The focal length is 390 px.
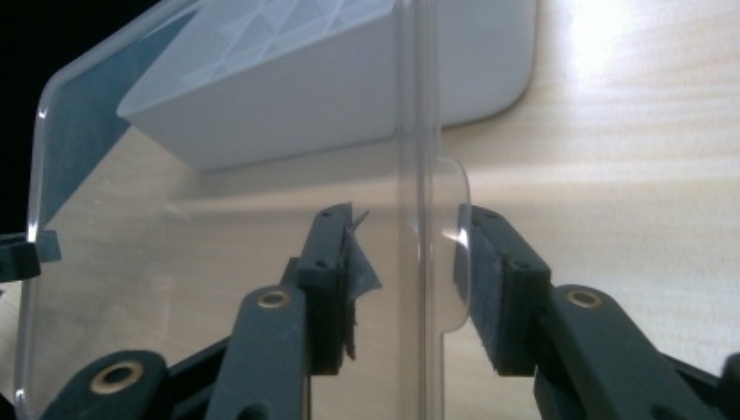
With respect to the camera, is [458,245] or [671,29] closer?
[458,245]

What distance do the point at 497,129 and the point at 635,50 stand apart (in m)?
0.078

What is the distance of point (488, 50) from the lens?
0.185m

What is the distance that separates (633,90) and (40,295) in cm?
40.0

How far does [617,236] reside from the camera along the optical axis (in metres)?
0.153

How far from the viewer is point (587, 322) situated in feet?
0.209

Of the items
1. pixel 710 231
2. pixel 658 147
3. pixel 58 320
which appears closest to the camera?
pixel 710 231

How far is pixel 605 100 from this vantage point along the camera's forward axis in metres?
0.191

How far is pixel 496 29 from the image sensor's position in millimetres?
179

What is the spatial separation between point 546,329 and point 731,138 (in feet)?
0.488

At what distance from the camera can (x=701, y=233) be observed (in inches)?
5.52

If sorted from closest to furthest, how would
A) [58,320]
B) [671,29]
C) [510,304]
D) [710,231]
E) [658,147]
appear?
[510,304], [710,231], [658,147], [671,29], [58,320]

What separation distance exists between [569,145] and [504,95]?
4.3 centimetres

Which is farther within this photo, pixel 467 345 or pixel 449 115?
pixel 449 115

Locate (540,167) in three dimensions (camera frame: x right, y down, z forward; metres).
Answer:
(0.082, -0.021, 0.187)

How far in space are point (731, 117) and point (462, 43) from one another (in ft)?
0.375

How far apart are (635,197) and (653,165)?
0.018m

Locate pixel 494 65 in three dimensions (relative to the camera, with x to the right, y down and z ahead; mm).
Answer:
(61, -71, 191)

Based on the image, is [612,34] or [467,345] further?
[612,34]

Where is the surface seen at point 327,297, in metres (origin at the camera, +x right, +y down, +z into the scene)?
(-0.008, 0.017, 0.074)

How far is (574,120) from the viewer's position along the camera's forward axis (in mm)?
193

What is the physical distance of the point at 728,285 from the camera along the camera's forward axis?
0.129 meters

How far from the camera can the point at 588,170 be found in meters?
0.174
